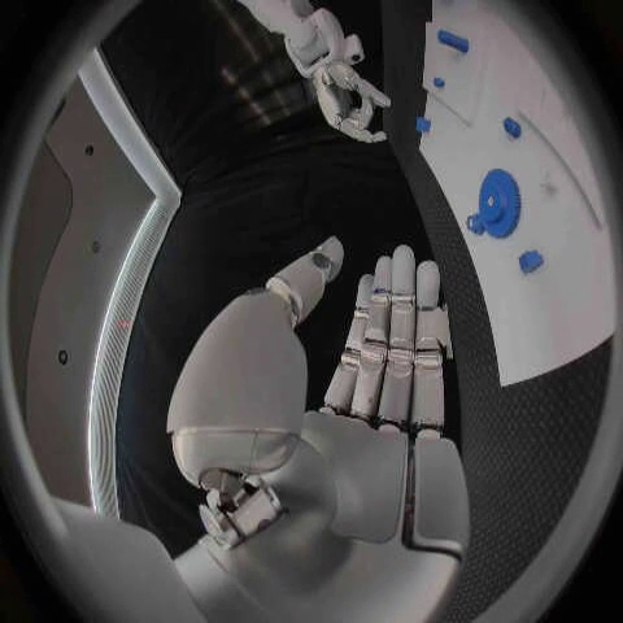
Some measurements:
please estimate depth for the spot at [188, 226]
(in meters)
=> Around 1.080 meters
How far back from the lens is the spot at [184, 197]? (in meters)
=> Around 1.272 meters
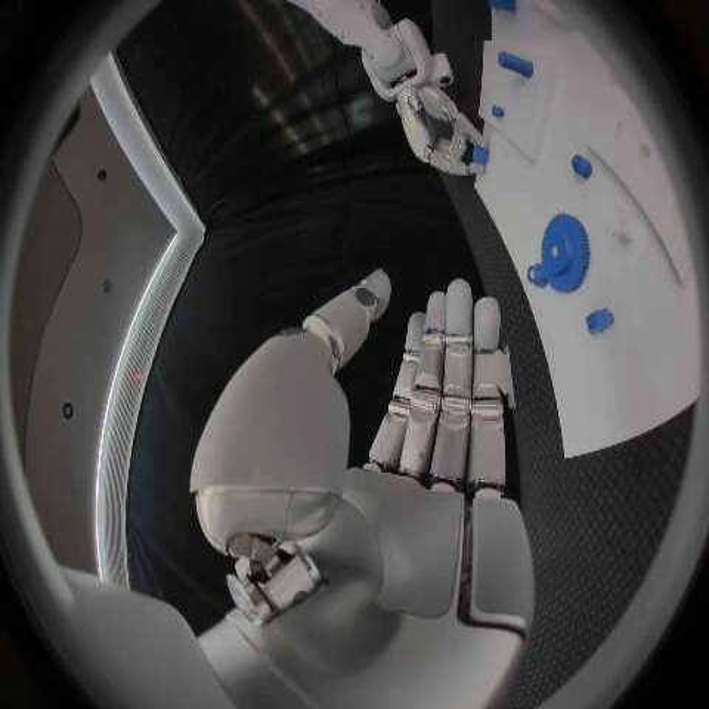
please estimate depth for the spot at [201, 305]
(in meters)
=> Around 0.946 meters
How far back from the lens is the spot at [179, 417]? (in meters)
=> Around 0.670 meters
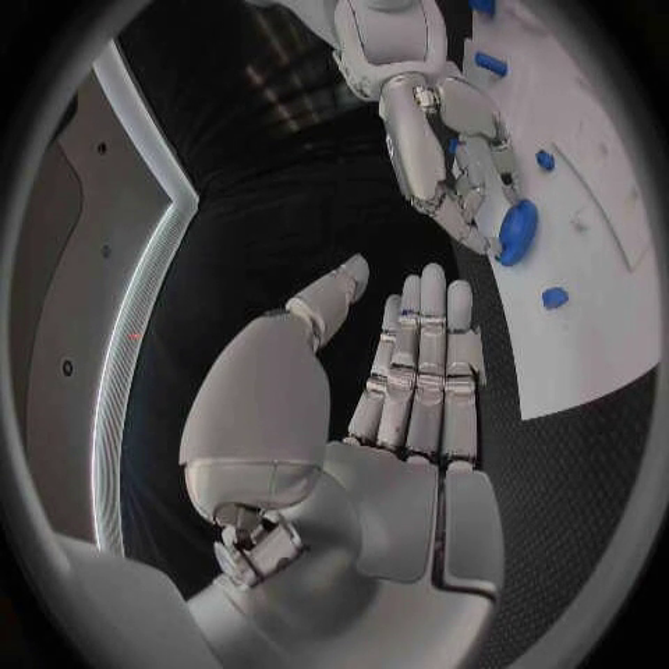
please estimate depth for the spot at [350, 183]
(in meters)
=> Around 1.007 meters
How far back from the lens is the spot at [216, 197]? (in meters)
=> Around 1.286 meters
